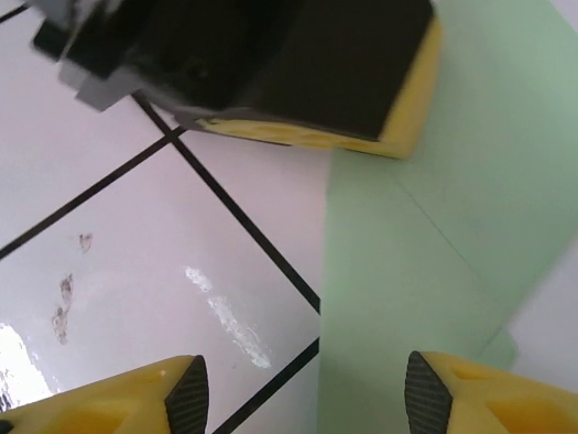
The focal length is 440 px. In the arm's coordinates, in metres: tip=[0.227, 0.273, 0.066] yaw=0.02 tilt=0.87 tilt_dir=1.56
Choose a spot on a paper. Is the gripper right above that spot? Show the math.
Paper: at (442, 237)
Going straight down, the gripper lands at: (300, 386)
Error right in the image ≈ 0.054 m
Error up in the image ≈ 0.052 m
Image right, in the arm's axes = (cos(yaw), sin(yaw)) = (cos(0.02), sin(0.02)) = (1.000, 0.020)
Image up, in the arm's axes = (-sin(yaw), cos(yaw)) = (-0.020, 1.000)
Move = error right × image right + error up × image up = 0.054 × (1.000, 0.020) + 0.052 × (-0.020, 1.000) = (0.053, 0.053) m
New position = tip + move = (0.227, 0.273) + (0.053, 0.053) = (0.280, 0.326) m
Length of the move = √(0.053² + 0.053²) = 0.075 m
Lined up (within 0.02 m)? 0.075 ≥ 0.02, so no
